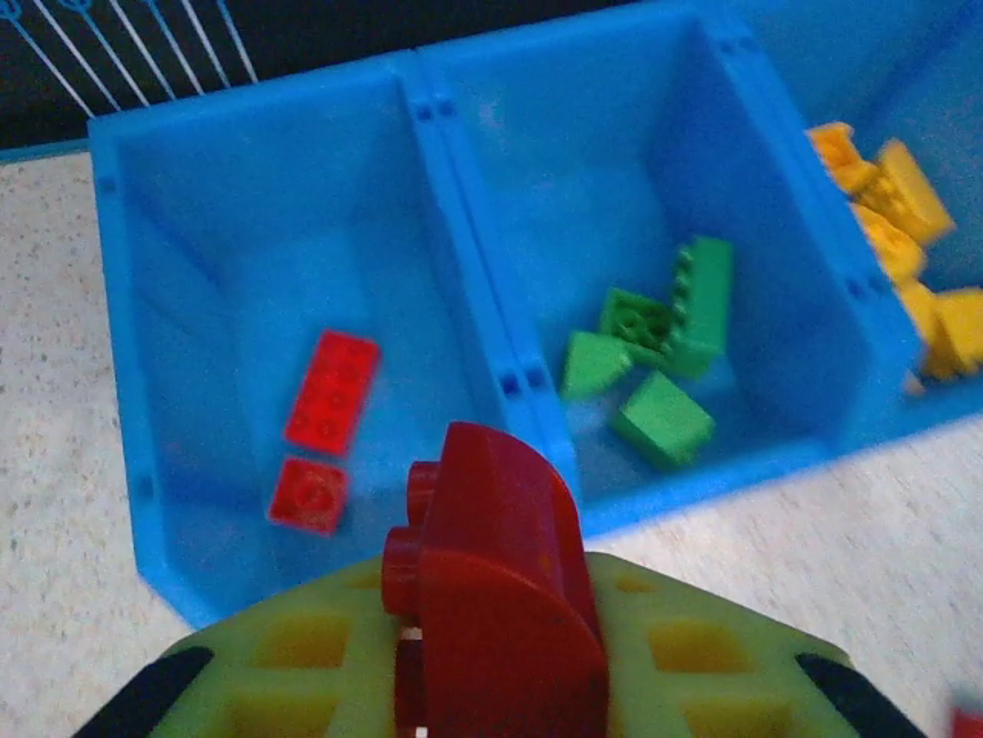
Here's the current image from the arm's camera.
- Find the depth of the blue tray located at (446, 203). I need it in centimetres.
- I'd estimate 25.8 cm.
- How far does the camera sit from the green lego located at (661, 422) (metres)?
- Estimated at 0.308 m.
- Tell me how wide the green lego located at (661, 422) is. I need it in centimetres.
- Maybe 4.2 cm.
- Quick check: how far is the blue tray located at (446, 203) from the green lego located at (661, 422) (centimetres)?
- Close to 15.4 cm.
